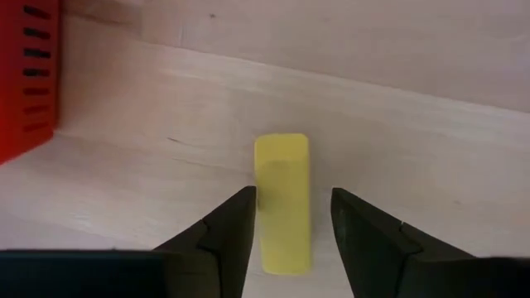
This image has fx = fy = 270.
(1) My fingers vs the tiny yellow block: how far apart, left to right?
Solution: Left by 4 millimetres
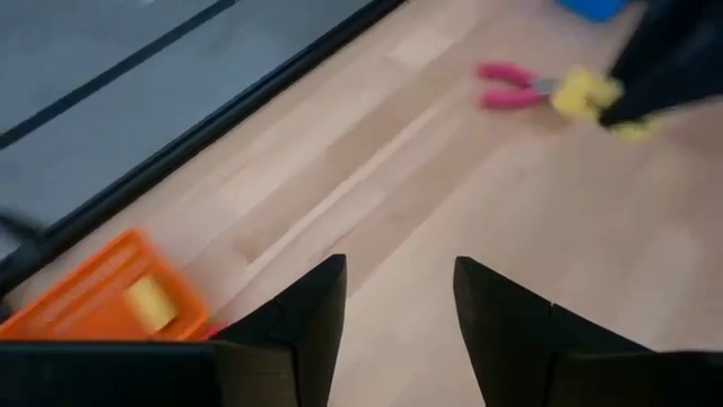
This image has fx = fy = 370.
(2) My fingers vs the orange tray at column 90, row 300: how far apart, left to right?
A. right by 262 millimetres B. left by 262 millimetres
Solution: B.
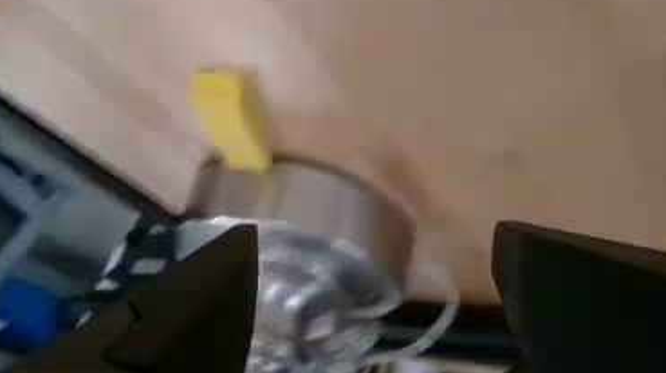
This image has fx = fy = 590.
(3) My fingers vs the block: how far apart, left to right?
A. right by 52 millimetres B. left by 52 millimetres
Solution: B.
